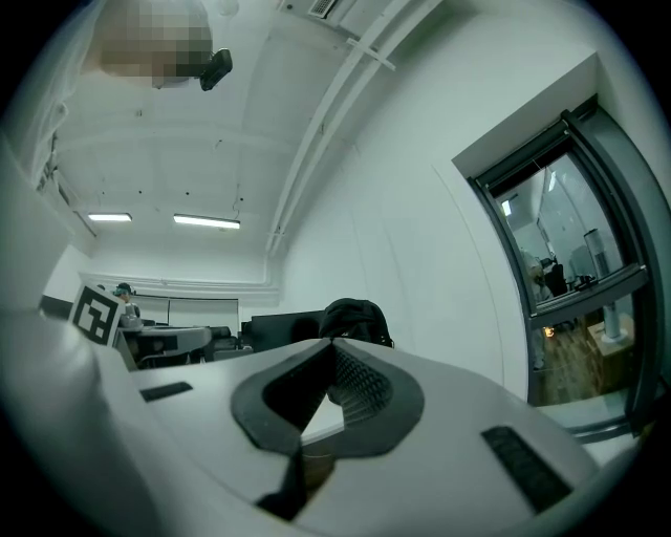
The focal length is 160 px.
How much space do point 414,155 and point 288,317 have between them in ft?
4.226

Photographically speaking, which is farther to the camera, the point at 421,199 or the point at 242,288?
the point at 242,288

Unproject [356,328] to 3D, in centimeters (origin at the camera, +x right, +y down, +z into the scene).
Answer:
(8.9, 26.8, 63.3)

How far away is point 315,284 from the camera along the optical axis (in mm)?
2036

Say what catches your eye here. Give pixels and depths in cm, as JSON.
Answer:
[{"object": "backpack", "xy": [355, 316], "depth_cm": 63.8}]

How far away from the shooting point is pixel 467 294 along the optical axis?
0.588 m

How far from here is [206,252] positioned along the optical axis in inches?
115.79

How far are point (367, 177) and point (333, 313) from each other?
1124 mm

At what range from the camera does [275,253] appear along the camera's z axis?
358.5cm

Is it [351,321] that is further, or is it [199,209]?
[199,209]

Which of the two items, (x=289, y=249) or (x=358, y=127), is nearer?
(x=358, y=127)

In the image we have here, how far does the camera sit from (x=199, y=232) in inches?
110.68

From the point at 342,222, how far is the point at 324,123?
1.068 meters

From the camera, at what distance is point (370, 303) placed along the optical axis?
666 mm

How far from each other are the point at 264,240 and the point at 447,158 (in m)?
3.857

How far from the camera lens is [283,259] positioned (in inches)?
145.53

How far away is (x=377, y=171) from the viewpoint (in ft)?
3.647

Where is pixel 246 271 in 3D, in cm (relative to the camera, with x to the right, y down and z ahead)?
(-204.2, 14.4, 336.8)
